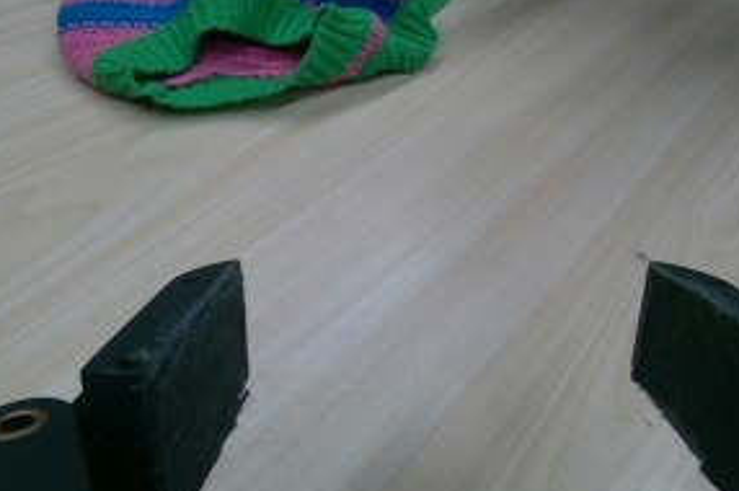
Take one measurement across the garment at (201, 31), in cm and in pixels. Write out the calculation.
True span: about 15.8 cm
Endpoints: (58, 31), (435, 31)
Span in pixels = 435 - 58 = 377 px
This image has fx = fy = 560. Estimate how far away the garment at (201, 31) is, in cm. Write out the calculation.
Depth = focal length * true span / span in pixels = 560 * 15.8 / 377 = 23.5 cm
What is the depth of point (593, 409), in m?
0.156
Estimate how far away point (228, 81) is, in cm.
22.4
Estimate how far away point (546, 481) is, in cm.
14.2
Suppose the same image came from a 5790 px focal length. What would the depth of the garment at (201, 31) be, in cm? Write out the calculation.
Depth = focal length * true span / span in pixels = 5790 * 15.8 / 377 = 242.7 cm
